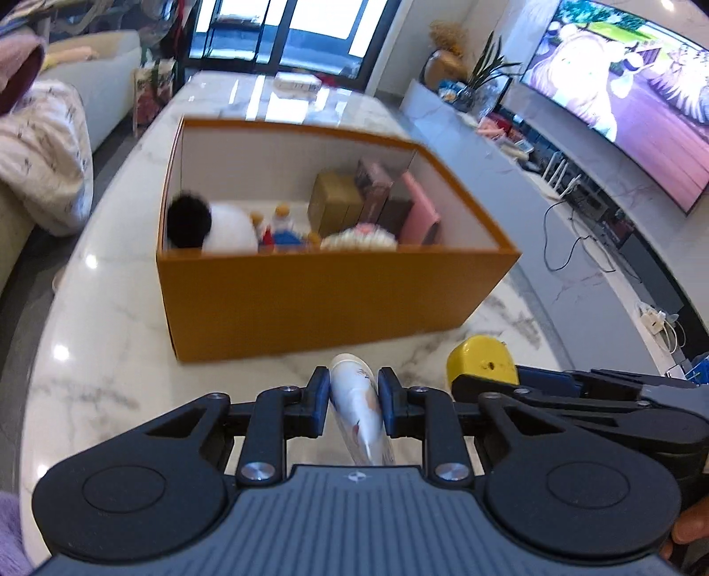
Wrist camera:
Operator: distance camera the spot at pixel (161,329)
Round it.
Robot: Around 25 cm.
Operator: Estimate depth: the spot at pixel (457,237). Round it.
Robot: Maybe 35 cm.
Operator: Give me the range from the camera to the spot at pixel (172,87). Round it.
Robot: Approximately 110 cm.
Operator: Estimate how far the spot at pixel (190,104) lies from the spot at pixel (457,237) in the physical scene. Round it.
Robot: About 61 cm.
Operator: Let me know how far beyond the spot at pixel (158,449) the spot at pixel (379,324) sits along the viewing direction. Round it.
Robot: Close to 22 cm.
Operator: depth of the spot at pixel (608,257)
Round it.
Robot: Roughly 107 cm from the viewpoint.
Operator: How far would I have to move to get from the spot at pixel (161,329) to the spot at pixel (608,257) in a straight line? Round it.
Robot: Around 147 cm, point to point.
